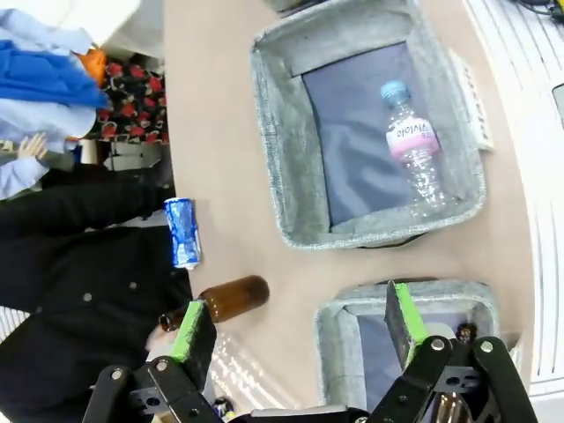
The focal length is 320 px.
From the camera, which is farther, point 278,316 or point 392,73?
point 278,316

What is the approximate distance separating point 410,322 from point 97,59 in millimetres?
1131

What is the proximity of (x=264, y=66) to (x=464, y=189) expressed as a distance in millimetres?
286

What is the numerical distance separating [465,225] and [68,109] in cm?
103.3

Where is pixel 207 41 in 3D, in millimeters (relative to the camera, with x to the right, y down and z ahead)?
(-153, -355, 570)

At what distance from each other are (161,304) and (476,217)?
58.9 centimetres

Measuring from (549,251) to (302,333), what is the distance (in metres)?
0.378

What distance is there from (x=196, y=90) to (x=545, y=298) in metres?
0.677

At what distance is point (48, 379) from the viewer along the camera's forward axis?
406 millimetres

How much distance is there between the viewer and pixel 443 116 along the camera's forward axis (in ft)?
1.106

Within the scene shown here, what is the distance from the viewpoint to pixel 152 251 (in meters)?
0.676

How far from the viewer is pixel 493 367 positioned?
77 mm

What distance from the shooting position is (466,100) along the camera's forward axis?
0.894 feet

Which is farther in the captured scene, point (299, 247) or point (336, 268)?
point (336, 268)

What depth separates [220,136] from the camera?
0.557 metres

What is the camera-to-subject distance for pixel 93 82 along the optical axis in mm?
814

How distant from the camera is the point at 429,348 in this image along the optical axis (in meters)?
0.094

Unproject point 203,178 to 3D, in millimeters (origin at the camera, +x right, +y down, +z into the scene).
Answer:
(-151, -72, 588)

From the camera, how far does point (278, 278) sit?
505 mm

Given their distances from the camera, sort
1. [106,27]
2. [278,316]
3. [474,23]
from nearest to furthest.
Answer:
[474,23] < [278,316] < [106,27]

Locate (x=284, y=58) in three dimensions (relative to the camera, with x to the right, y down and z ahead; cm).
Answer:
(0.2, -22.2, 41.3)

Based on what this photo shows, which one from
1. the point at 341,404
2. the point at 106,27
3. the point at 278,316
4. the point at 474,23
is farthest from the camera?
the point at 106,27

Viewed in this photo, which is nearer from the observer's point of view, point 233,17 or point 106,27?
point 233,17
